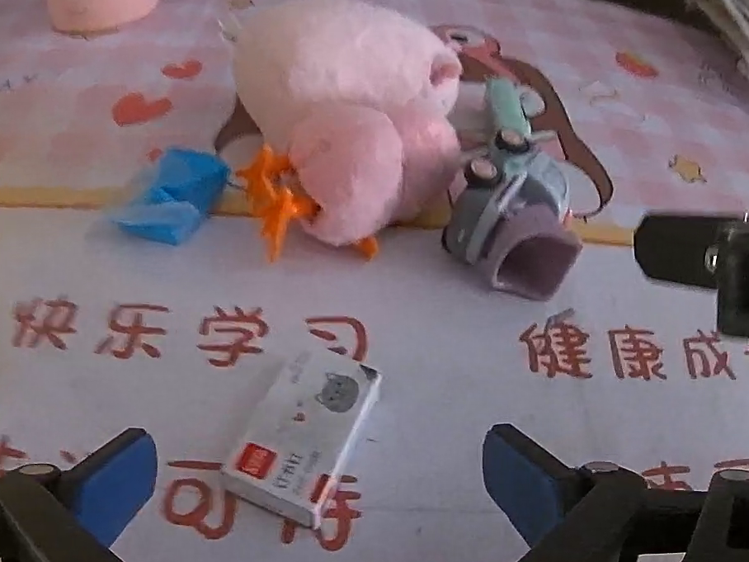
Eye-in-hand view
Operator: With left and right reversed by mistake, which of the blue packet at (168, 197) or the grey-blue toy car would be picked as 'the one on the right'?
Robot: the blue packet
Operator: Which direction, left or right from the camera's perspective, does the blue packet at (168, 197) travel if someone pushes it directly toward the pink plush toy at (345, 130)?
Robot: right
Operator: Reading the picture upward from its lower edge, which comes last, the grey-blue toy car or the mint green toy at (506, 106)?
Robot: the mint green toy
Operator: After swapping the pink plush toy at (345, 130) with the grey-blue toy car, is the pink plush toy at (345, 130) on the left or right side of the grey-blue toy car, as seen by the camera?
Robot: right
